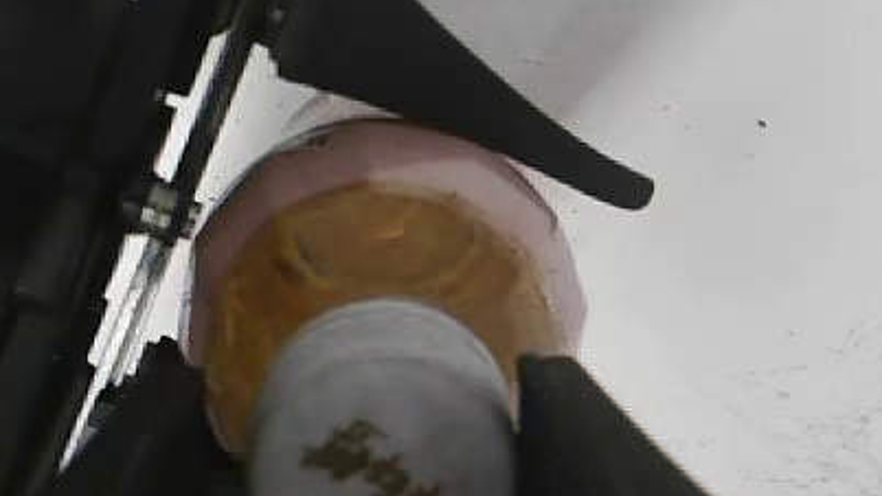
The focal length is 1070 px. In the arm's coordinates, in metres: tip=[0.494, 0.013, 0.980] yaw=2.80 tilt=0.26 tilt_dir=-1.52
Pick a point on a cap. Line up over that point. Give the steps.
Cap: pixel (385, 448)
Going straight down, the gripper lands at: (363, 444)
Error right in the image ≈ 0.003 m
Error up in the image ≈ 0.005 m
Image right, in the arm's axes = (cos(yaw), sin(yaw)) = (cos(2.80), sin(2.80)) = (-0.942, 0.335)
Image up, in the arm's axes = (-sin(yaw), cos(yaw)) = (-0.335, -0.942)
Move = error right × image right + error up × image up = 0.003 × (-0.942, 0.335) + 0.005 × (-0.335, -0.942) = (-0.005, -0.004) m
New position = tip + move = (0.494, 0.013) + (-0.005, -0.004) = (0.489, 0.009) m
Distance to move = √((-0.005)² + (-0.004)²) = 0.006 m
Lined up before the move (within 0.02 m)? 0.006 < 0.02, so yes
